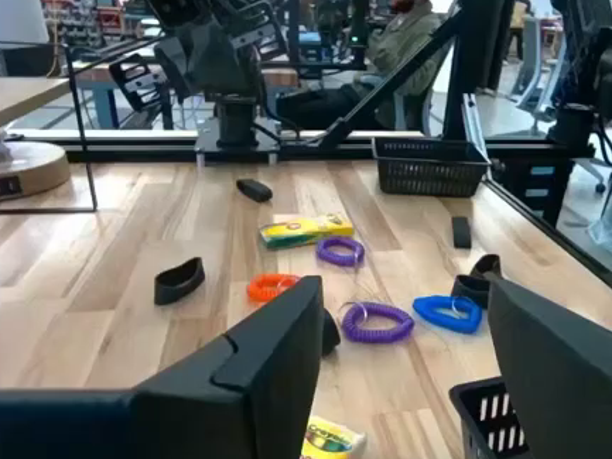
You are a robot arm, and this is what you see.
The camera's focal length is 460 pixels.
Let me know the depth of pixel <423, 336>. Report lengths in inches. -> 14.0 inches
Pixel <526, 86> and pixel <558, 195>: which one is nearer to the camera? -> Pixel <558, 195>
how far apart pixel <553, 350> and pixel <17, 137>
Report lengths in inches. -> 33.3 inches
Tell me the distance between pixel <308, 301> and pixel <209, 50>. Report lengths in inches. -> 17.7 inches
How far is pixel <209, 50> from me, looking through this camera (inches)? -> 19.0 inches
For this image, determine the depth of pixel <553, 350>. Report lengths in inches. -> 2.8 inches
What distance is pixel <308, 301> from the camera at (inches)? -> 3.6 inches
